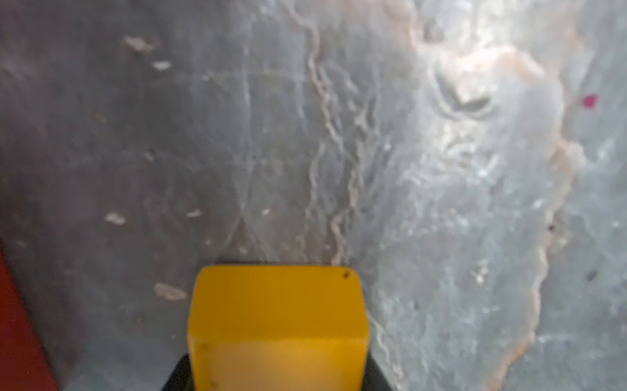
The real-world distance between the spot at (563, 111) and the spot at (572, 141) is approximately 6 mm.
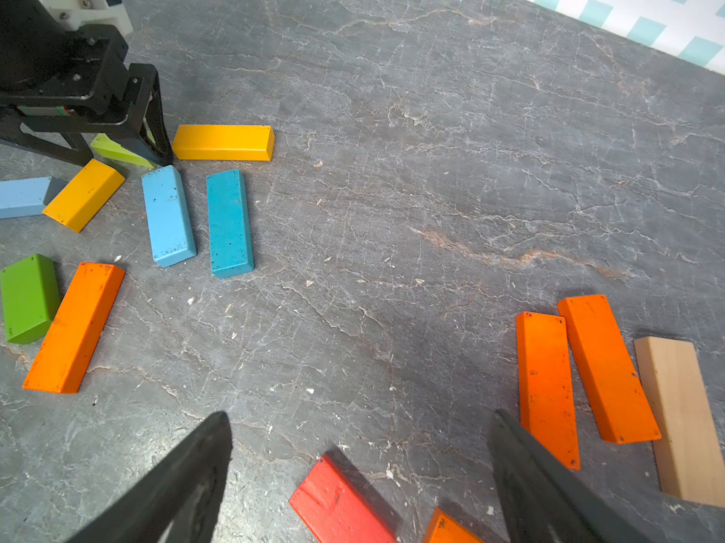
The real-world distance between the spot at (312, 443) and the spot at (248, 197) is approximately 201 mm.
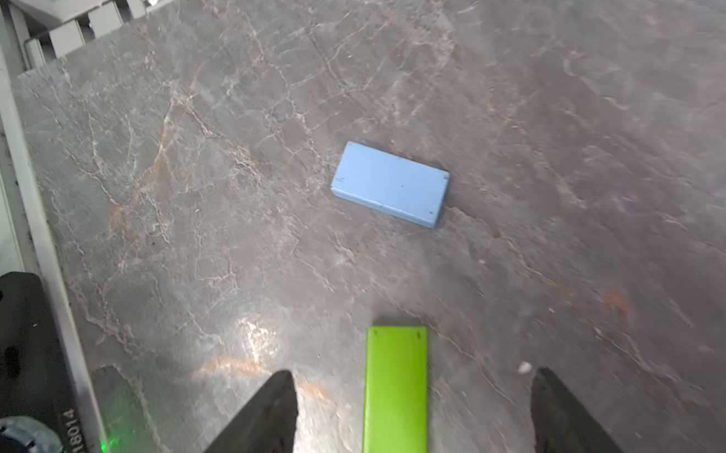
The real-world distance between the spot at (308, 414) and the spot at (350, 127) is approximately 149 mm.
